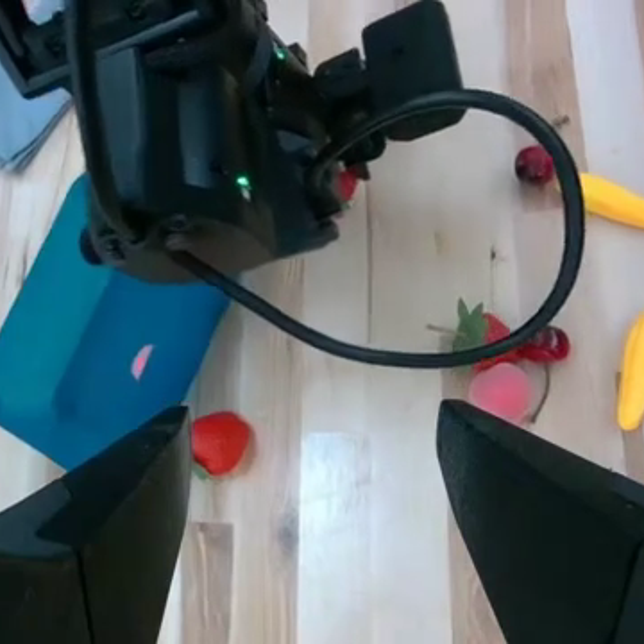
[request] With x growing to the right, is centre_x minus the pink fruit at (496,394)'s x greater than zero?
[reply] No.
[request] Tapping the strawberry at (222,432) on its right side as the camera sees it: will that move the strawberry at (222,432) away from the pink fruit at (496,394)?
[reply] Yes.
